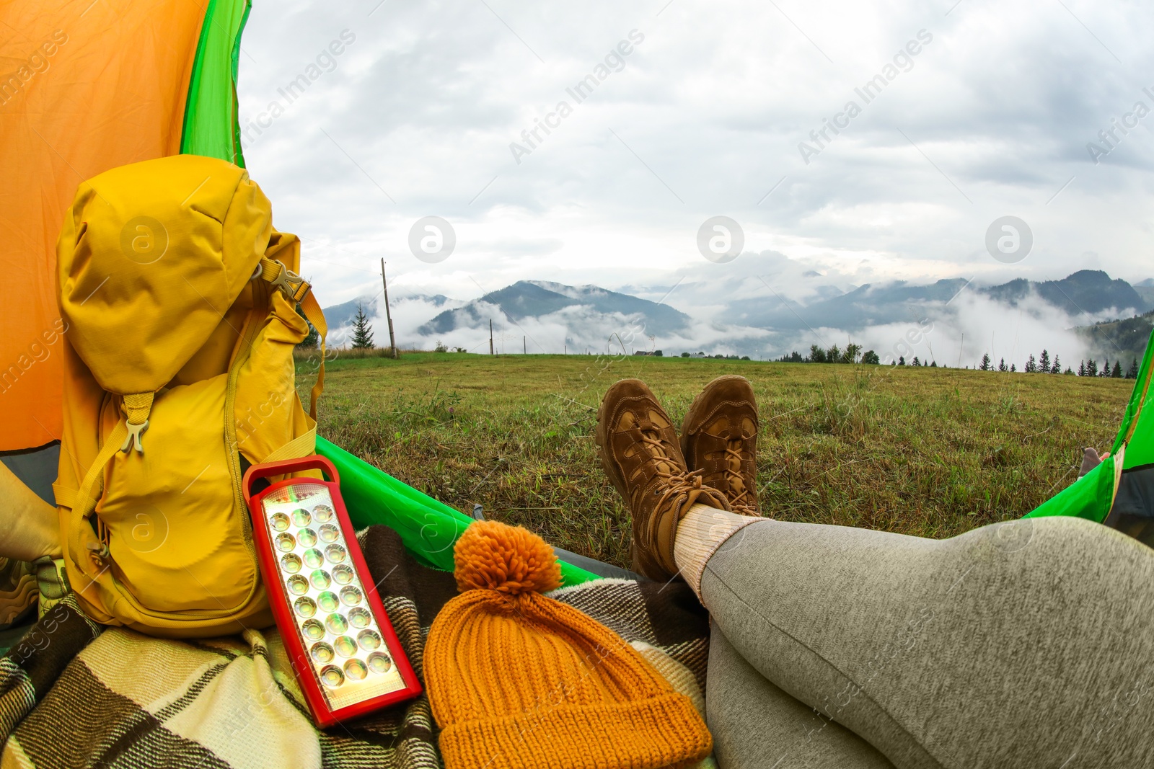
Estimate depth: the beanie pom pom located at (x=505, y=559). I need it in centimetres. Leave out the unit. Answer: 78.3
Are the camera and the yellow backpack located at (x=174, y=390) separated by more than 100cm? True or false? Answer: false
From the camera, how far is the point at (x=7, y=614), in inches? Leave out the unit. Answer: 31.2
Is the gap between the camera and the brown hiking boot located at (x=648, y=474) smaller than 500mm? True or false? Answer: false
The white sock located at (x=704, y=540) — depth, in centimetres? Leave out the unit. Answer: 76.7
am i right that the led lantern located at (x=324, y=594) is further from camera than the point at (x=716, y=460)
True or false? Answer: false
